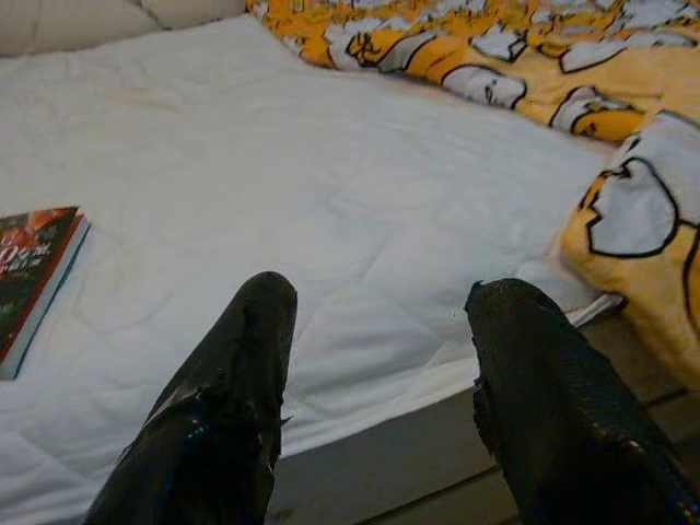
Prompt: Give me the depth of the spot at pixel x=377, y=350.
Response: ~14.7 in.

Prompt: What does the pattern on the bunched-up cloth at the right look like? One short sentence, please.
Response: It has white cartoon-like shapes with bold black outlines on a yellow-orange background.

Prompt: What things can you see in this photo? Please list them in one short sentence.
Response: A book, a white quilted sheet, a patterned cloth and two dark gripper fingers are in view.

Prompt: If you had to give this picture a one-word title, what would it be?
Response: Bedside

